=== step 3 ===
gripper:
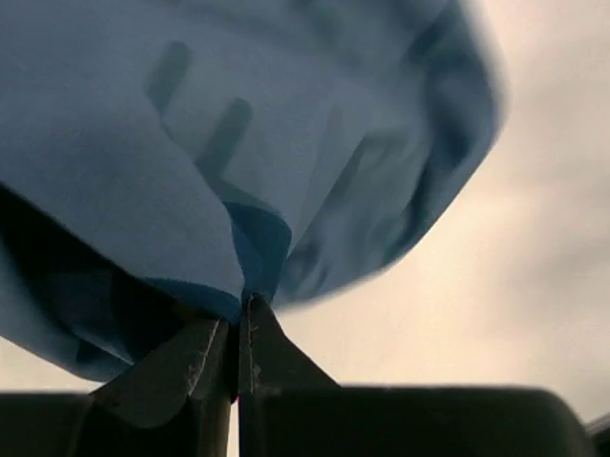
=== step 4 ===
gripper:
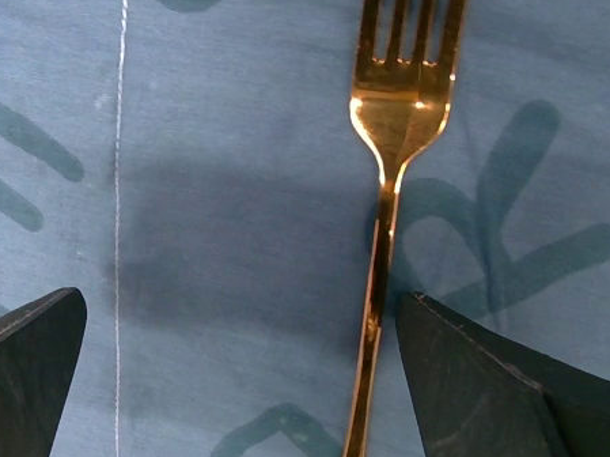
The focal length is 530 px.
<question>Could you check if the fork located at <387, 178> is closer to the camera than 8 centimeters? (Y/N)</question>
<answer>N.</answer>
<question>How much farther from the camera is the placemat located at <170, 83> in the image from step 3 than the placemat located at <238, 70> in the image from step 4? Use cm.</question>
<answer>11.5</answer>
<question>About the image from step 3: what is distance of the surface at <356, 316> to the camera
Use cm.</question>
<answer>33.5</answer>
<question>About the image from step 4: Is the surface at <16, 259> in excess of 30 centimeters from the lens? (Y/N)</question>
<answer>N.</answer>
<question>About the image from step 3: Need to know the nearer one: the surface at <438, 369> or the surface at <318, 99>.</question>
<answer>surface at <318, 99></answer>
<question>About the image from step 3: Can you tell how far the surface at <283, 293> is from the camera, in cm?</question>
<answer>29.6</answer>
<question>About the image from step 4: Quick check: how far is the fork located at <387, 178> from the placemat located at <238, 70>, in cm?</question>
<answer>4.7</answer>
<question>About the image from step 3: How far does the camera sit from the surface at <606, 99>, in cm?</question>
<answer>41.8</answer>
